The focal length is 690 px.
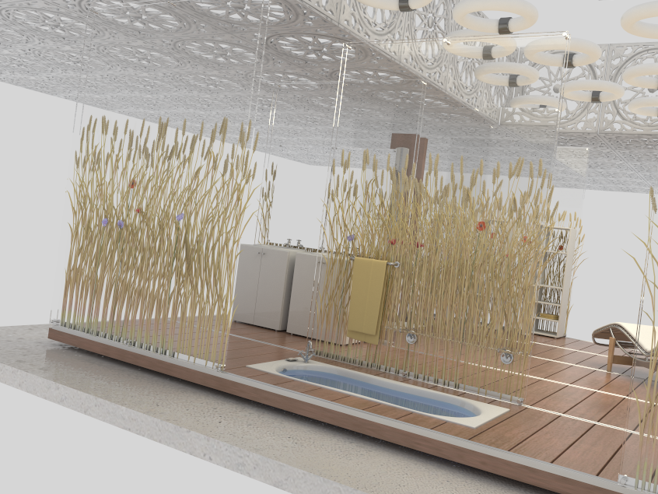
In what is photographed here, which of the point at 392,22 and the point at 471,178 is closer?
the point at 471,178

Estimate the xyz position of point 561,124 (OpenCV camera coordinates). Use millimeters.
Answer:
(3251, -1724, 9751)

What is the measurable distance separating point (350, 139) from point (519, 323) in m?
1.98

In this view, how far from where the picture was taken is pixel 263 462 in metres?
3.59

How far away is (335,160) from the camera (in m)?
5.70

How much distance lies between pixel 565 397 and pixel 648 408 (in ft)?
6.87

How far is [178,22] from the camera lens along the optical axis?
4.98 meters

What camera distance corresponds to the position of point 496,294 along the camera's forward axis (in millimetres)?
4957

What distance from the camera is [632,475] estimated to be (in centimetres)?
332

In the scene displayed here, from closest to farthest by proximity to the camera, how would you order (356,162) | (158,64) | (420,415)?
(420,415)
(158,64)
(356,162)

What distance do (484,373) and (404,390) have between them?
58 centimetres

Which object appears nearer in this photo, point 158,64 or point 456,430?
point 456,430

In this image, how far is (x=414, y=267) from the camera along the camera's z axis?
529cm

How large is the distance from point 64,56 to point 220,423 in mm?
6122

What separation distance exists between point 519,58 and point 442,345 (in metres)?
2.14

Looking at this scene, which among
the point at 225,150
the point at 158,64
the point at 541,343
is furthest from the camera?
the point at 541,343

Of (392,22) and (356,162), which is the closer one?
(356,162)

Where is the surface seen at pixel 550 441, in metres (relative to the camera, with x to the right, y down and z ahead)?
(1.26, 1.11, 4.00)

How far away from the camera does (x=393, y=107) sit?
5.44 meters

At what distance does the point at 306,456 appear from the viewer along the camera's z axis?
12.1 feet

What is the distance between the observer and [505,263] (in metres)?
4.94

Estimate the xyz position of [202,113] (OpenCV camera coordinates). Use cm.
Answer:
(-89, -94, 482)

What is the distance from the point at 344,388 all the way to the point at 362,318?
2.34 feet
